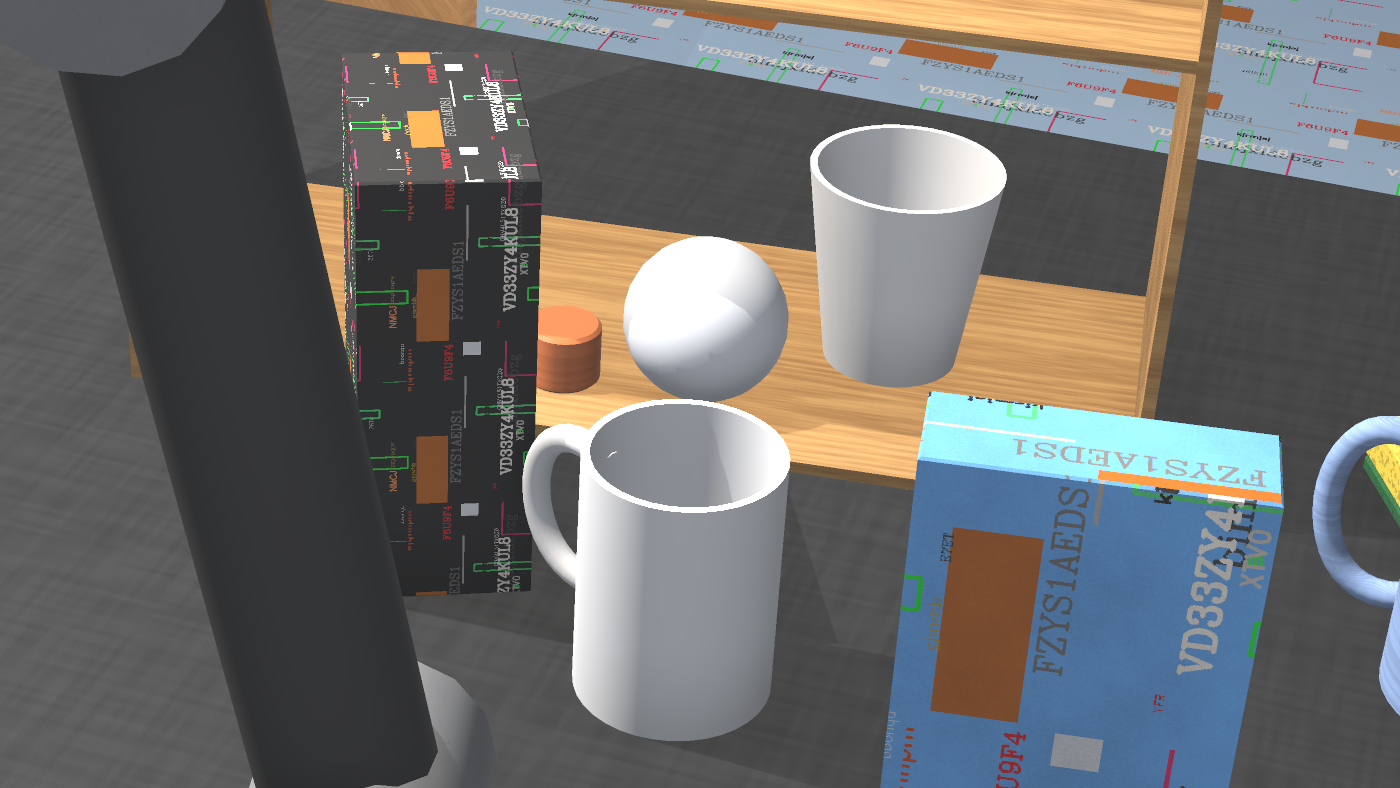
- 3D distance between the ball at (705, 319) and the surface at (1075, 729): 31.6 centimeters
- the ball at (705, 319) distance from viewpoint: 108.5 centimeters
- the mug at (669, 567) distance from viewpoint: 91.0 centimeters
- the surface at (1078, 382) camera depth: 115.8 centimeters
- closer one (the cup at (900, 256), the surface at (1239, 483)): the surface at (1239, 483)
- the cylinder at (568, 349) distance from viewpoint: 111.5 centimeters
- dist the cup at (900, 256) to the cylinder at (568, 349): 13.8 centimeters
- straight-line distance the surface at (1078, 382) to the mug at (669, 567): 30.5 centimeters
